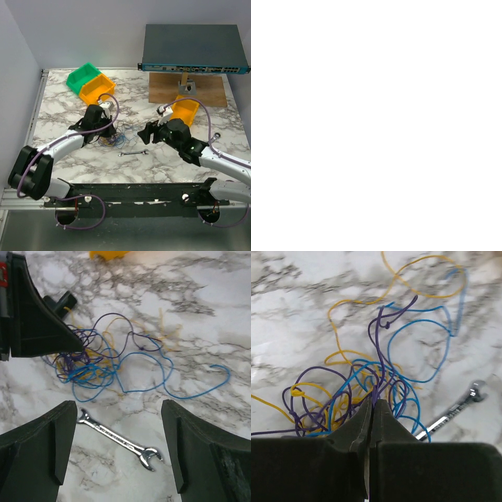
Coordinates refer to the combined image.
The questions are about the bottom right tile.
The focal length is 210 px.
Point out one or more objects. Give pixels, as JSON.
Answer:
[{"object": "cables", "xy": [373, 382]}]

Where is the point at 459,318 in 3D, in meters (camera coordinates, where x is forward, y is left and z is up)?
(0.250, -0.103, 0.072)

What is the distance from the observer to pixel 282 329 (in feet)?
0.612

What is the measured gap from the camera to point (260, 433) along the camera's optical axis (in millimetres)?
186

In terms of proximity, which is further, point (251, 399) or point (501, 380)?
point (501, 380)

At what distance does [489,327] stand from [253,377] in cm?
28.1

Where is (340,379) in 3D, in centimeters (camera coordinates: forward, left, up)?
(20.6, 3.6, -0.3)

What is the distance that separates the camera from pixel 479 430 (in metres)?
0.274

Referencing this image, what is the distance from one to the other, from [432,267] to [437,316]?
5.6 centimetres

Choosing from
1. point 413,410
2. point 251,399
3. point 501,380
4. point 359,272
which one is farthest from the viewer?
point 501,380

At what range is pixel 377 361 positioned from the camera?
0.218 metres

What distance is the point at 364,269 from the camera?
20.7cm

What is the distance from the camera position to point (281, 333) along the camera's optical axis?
0.612 ft

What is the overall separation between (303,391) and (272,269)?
4.29 inches

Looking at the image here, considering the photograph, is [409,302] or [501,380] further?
[501,380]

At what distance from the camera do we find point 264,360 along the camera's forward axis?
18.3cm

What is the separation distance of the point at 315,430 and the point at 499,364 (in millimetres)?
255

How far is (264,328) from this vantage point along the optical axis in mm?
182
